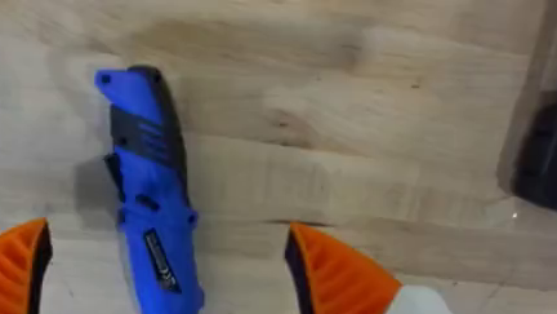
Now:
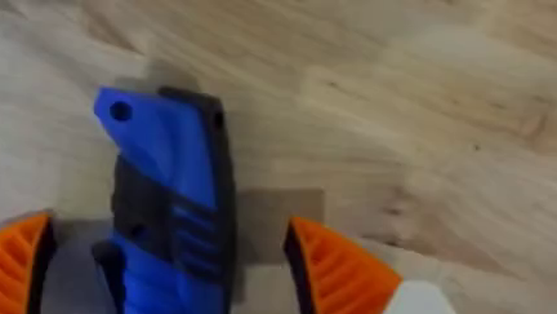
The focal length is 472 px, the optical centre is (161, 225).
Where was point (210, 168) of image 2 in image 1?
[157, 98]
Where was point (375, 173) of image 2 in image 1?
[263, 103]
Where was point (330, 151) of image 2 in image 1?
[233, 94]
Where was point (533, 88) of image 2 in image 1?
[342, 41]
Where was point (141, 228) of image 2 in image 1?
[125, 138]
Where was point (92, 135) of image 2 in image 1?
[97, 104]
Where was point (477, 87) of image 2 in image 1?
[309, 45]
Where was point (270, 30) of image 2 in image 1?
[184, 32]
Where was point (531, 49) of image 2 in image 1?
[334, 20]
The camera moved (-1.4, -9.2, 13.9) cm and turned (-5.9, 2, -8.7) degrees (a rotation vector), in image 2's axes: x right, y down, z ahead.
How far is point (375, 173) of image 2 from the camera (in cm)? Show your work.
Match in image 1: (263, 103)
Lens distortion: small
With the camera's turn undone = (263, 103) rotated by (5.9, -2, 8.7) degrees = (270, 67)
Disparity in y = 67 - 173 = -106 px
Pixels from centre = 67 - 225 = -158 px
Depth = (focal length * move down - pixels from centre * move ahead) / disparity = (472 * (-9.2) - (-158) * 13.9) / (-106) = (-4342.4 - (-2196.2)) / (-106) = -2146.2 / (-106) = 20.2 cm
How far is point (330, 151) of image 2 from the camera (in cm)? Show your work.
Match in image 1: (233, 94)
Lens distortion: small
With the camera's turn undone = (233, 94) rotated by (5.9, -2, 8.7) degrees = (242, 53)
Disparity in y = 53 - 151 = -98 px
Pixels from centre = 53 - 225 = -172 px
Depth = (focal length * move down - pixels from centre * move ahead) / disparity = (472 * (-9.2) - (-172) * 13.9) / (-98) = (-4342.4 - (-2390.8)) / (-98) = -1951.6 / (-98) = 19.9 cm
